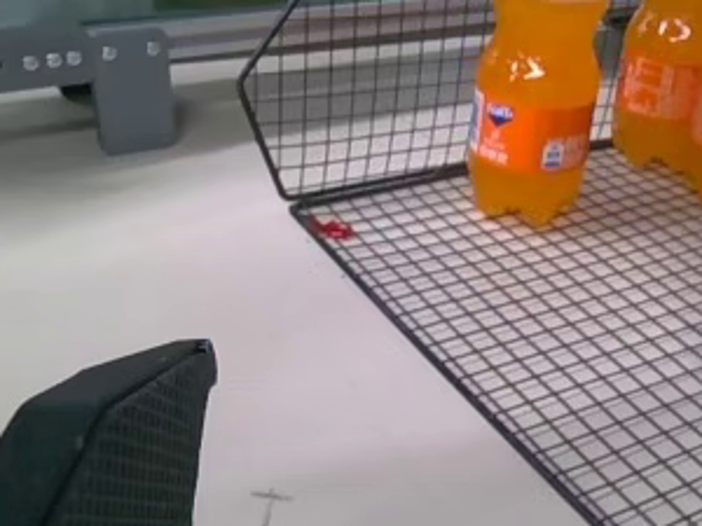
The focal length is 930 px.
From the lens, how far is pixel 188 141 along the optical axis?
0.56 metres

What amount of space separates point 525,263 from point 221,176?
0.18 metres

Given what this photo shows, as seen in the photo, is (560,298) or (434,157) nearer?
(560,298)

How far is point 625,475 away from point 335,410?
0.11 meters

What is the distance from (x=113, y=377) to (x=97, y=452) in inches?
0.42

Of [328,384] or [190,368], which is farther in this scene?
[328,384]

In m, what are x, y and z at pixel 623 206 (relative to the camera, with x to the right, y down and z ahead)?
(0.153, -0.031, 0.504)

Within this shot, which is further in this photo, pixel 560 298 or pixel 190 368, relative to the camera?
pixel 560 298

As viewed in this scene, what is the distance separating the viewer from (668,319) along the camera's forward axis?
41.2 centimetres

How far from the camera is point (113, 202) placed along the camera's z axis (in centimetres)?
49.4

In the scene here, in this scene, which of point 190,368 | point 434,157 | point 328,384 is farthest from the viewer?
point 434,157

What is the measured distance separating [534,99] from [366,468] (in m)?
0.21

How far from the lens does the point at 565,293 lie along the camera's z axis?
0.43m

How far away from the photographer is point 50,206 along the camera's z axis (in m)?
0.49

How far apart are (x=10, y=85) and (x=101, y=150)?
0.211 ft

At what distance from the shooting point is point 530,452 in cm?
33.0

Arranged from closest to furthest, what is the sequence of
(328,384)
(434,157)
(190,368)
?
(190,368), (328,384), (434,157)

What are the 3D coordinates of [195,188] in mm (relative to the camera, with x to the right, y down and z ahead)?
(-82, -40, 509)

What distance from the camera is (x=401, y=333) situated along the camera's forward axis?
0.40 m

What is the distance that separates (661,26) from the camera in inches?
20.00

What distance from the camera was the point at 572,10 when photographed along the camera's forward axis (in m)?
0.43

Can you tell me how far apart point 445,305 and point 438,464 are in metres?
0.10

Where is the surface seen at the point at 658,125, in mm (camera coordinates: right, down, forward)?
(180, -81, 526)
